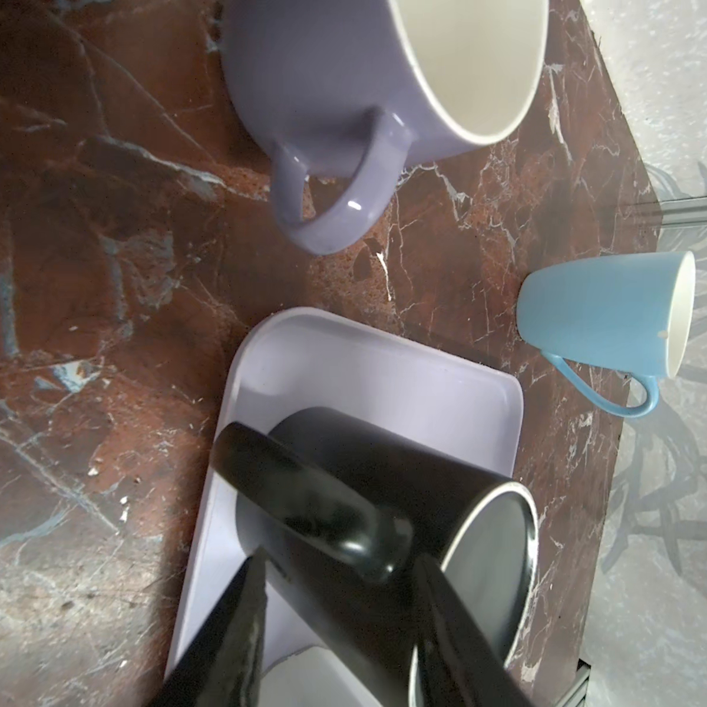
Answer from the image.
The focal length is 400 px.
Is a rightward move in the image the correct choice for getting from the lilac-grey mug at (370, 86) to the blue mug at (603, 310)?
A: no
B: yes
B
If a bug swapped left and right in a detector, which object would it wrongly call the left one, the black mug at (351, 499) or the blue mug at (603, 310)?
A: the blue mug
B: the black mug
A
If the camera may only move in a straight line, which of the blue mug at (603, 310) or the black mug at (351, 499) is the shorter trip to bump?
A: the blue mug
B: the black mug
B
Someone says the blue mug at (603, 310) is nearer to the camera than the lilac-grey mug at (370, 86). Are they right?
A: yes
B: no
B
